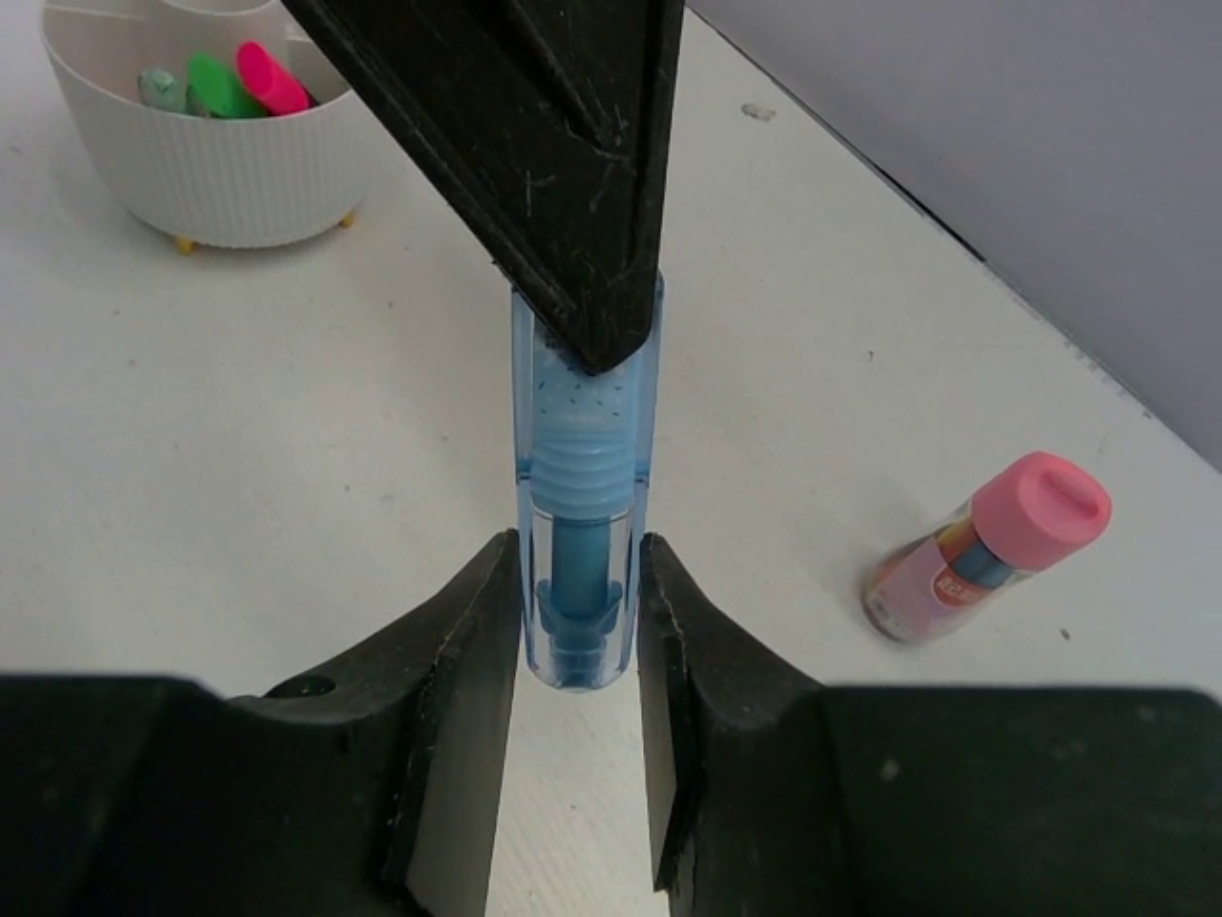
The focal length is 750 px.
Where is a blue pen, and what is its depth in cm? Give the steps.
Position in the image: (583, 428)
Endpoints: (518, 485), (648, 485)
Span in pixels = 648 - 518 = 130 px
True span ≈ 2.5 cm
Distance = focal length × true span / span in pixels = 750 × 2.5 / 130 = 14.4 cm
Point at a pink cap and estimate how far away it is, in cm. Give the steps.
Position in the image: (1041, 511)
Endpoints: (990, 548), (1088, 476)
Span in pixels = √((1088 - 990)² + (548 - 476)²) = 122 px
True span ≈ 4.6 cm
Distance = focal length × true span / span in pixels = 750 × 4.6 / 122 = 28.3 cm
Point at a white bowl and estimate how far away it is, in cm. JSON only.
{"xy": [264, 182], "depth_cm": 36.4}
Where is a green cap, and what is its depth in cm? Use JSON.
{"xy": [218, 86], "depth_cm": 32.7}
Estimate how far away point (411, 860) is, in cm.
6.8
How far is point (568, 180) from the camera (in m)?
0.112
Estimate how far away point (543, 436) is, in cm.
13.4
